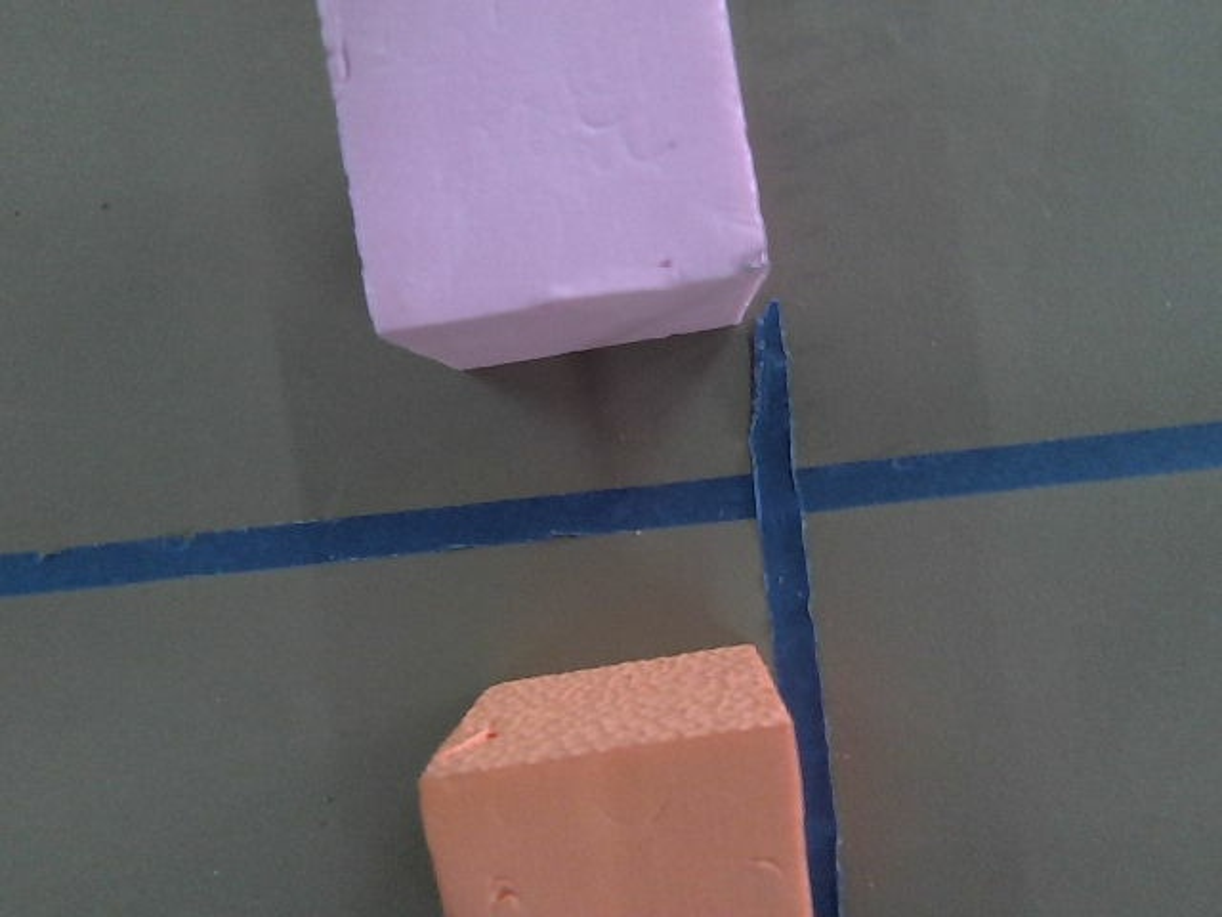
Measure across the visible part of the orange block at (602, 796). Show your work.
Physical span ≈ 5.7 cm
Endpoints: (422, 812), (799, 779)
Apparent span = √((799 - 422)² + (812 - 779)²) = 378 px
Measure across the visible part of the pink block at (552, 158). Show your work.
Physical span ≈ 6.1 cm
Endpoints: (351, 191), (743, 128)
Apparent span = √((743 - 351)² + (191 - 128)²) = 397 px
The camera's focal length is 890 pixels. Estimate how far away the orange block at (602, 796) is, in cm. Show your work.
Depth = focal length · physical span / apparent span = 890 · 5.7 / 378 = 13.4 cm
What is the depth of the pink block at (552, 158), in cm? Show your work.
Depth = focal length · physical span / apparent span = 890 · 6.1 / 397 = 13.7 cm
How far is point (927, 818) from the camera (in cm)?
19.1
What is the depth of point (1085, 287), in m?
0.190
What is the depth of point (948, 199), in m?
0.191
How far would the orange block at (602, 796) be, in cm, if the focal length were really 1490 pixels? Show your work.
Depth = focal length · physical span / apparent span = 1490 · 5.7 / 378 = 22.5 cm
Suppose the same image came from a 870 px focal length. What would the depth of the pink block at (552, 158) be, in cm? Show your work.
Depth = focal length · physical span / apparent span = 870 · 6.1 / 397 = 13.4 cm
